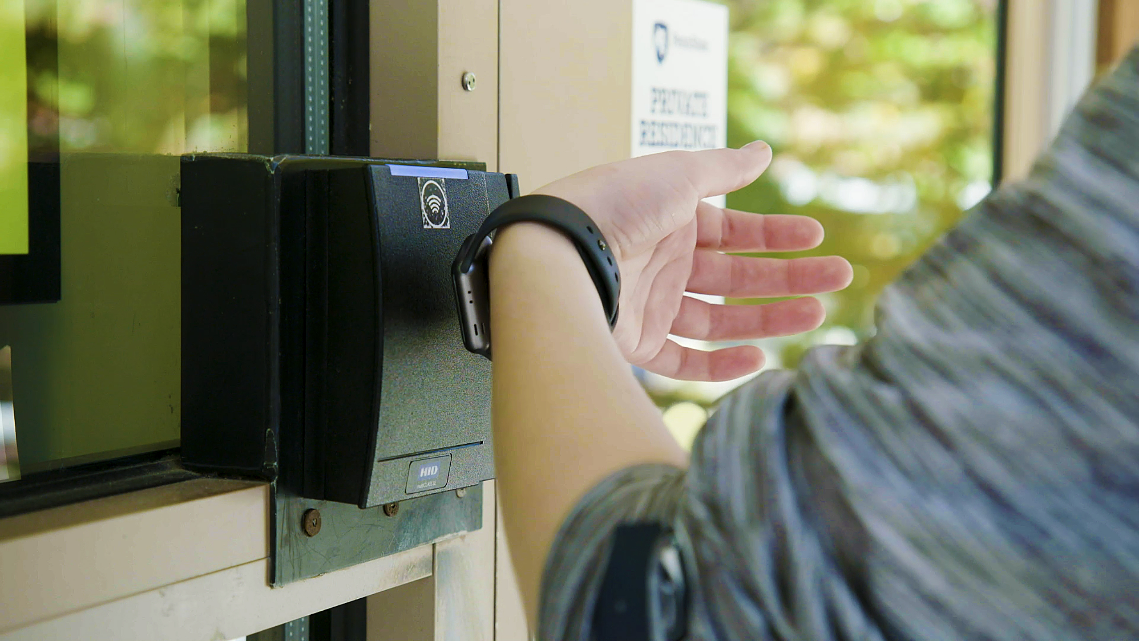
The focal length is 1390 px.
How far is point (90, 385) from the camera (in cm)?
56.6
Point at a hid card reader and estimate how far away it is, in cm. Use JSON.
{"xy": [332, 325], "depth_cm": 58.2}
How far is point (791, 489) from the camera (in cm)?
35.4
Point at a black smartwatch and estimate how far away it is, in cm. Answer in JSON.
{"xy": [529, 213], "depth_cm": 49.5}
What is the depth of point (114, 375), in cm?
57.4
